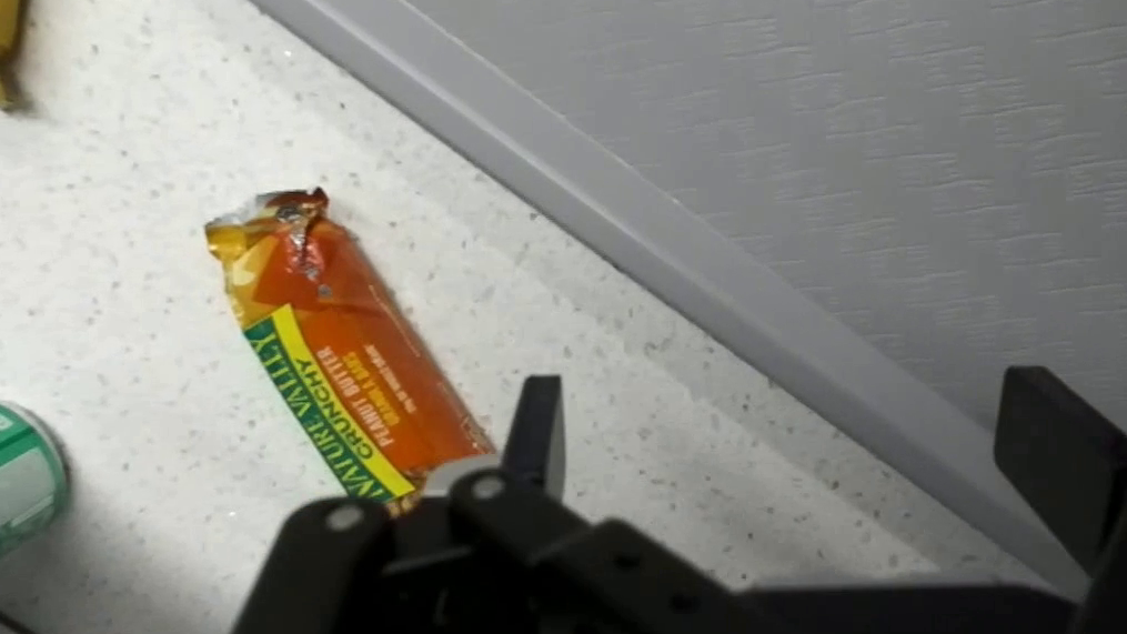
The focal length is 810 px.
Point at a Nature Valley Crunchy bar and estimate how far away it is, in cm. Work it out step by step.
Pixel: (355, 365)
Opposite edges: (276, 387), (396, 307)
Size in pixels = √((396 − 276)² + (387 − 307)²) = 144 px
Real size ≈ 4.3 cm
Depth = focal length × real size / size in pixels = 810 × 4.3 / 144 = 24.2 cm
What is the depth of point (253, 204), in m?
0.229
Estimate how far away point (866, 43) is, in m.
0.205
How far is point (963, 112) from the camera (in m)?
0.206
